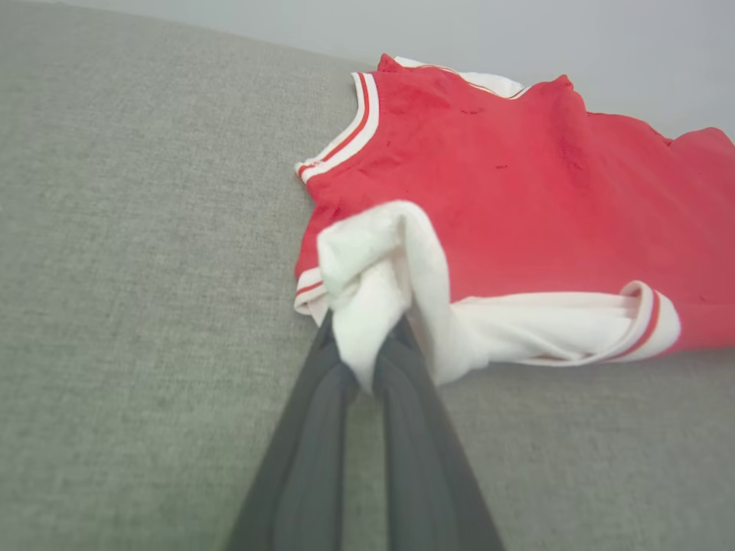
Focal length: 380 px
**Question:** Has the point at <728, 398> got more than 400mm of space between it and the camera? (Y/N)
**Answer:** N.

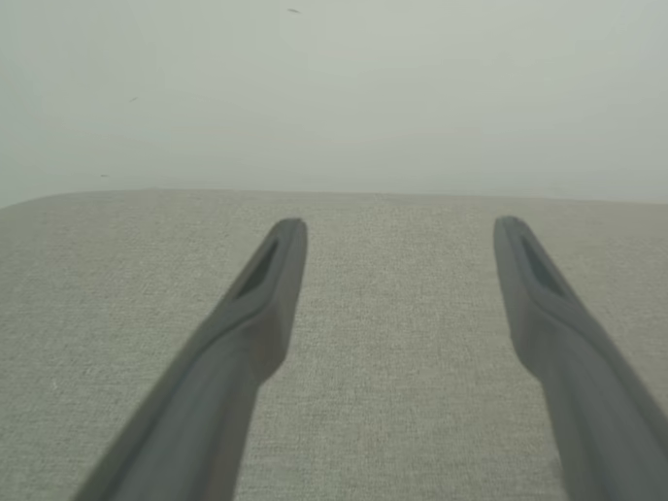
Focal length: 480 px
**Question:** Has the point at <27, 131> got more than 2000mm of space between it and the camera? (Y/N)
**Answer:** N.

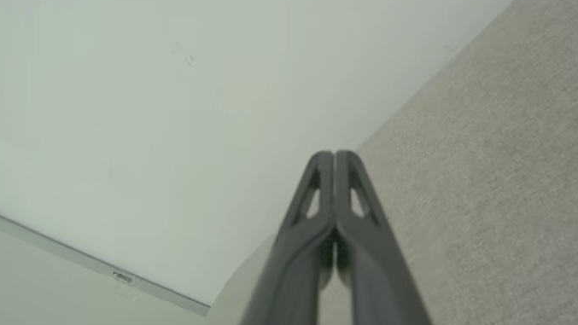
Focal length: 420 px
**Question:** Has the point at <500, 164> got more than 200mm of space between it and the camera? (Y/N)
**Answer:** Y.

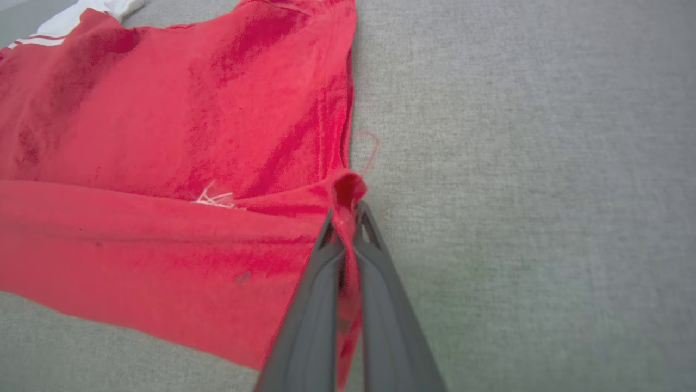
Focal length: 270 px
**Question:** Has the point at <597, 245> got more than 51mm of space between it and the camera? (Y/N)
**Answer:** Y.

